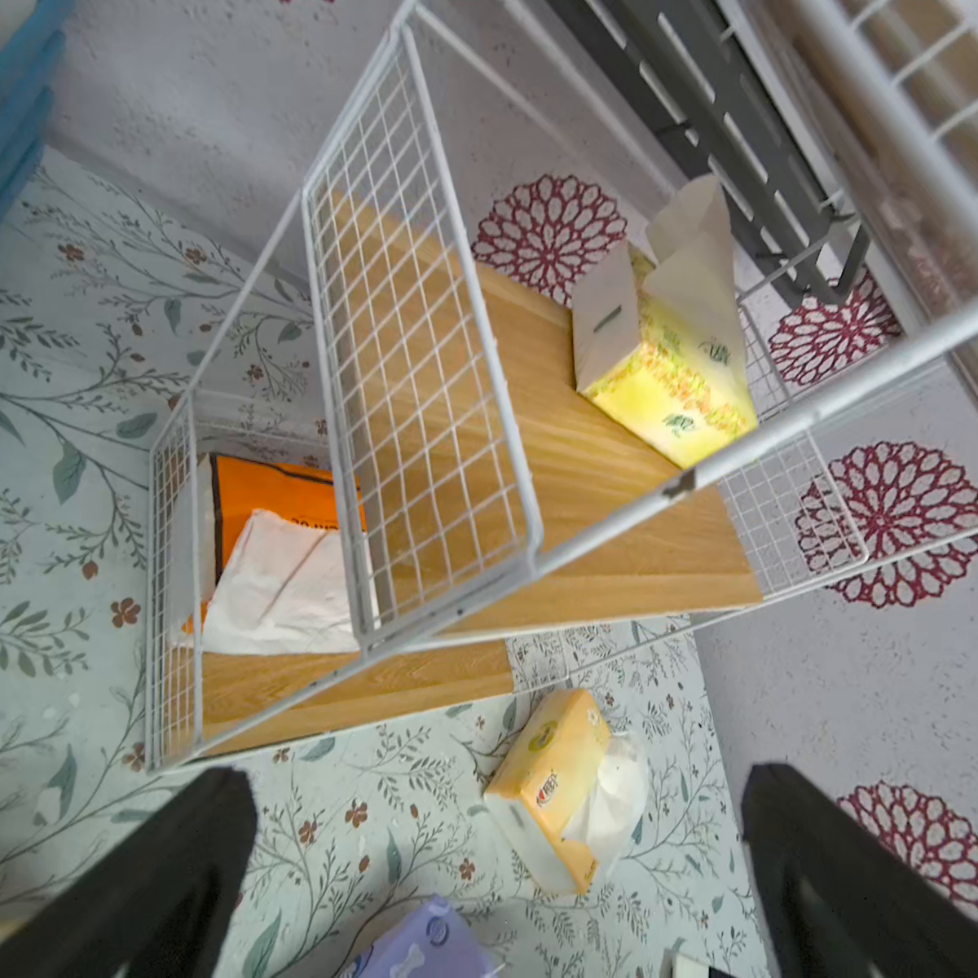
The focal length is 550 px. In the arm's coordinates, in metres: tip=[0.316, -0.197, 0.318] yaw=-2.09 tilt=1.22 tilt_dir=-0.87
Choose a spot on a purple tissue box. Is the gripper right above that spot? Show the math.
Purple tissue box: at (429, 945)
Spot straight below the gripper: (91, 861)
Error right in the image ~ 0.183 m
Error up in the image ~ -0.038 m
Image right, in the arm's axes = (cos(yaw), sin(yaw)) = (cos(-2.09), sin(-2.09)) = (-0.496, -0.868)
Image up, in the arm's axes = (-sin(yaw), cos(yaw)) = (0.868, -0.496)
Move = error right * image right + error up * image up = 0.183 * (-0.496, -0.868) + (-0.038) * (0.868, -0.496) = (-0.124, -0.140) m
New position = tip + move = (0.316, -0.197) + (-0.124, -0.140) = (0.192, -0.337) m
Distance to move = sqrt((-0.124)**2 + (-0.140)**2) = 0.187 m
Lined up (within 0.02 m)? 0.187 >= 0.02, so no
